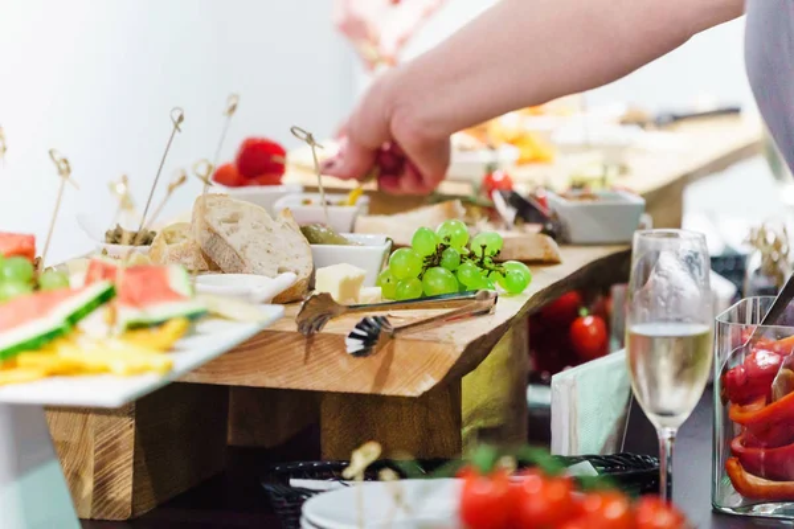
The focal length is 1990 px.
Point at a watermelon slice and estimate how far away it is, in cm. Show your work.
Location: (147, 292)
Endpoints: (86, 274), (205, 310)
Span in pixels = sqrt((205 - 86)^2 + (310 - 274)^2) = 124 px
Actual span ≈ 8.5 cm
Depth = focal length * actual span / span in pixels = 1990 * 8.5 / 124 = 136.4 cm
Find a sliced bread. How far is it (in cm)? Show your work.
Location: (252, 241)
Endpoints: (193, 208), (310, 274)
Span in pixels = sqrt((310 - 193)^2 + (274 - 208)^2) = 134 px
Actual span ≈ 11.4 cm
Depth = focal length * actual span / span in pixels = 1990 * 11.4 / 134 = 169.3 cm
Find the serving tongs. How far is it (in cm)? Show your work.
Location: (334, 310)
Endpoints: (295, 316), (477, 295)
Span in pixels = sqrt((477 - 295)^2 + (316 - 295)^2) = 183 px
Actual span ≈ 14.5 cm
Depth = focal length * actual span / span in pixels = 1990 * 14.5 / 183 = 157.7 cm
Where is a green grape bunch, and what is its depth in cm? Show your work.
Location: (450, 265)
Endpoints: (380, 273), (526, 265)
Span in pixels = sqrt((526 - 380)^2 + (273 - 265)^2) = 146 px
Actual span ≈ 12.7 cm
Depth = focal length * actual span / span in pixels = 1990 * 12.7 / 146 = 173.1 cm
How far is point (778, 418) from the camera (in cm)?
155.2
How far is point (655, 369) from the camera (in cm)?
137.7
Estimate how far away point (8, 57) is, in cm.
255.6
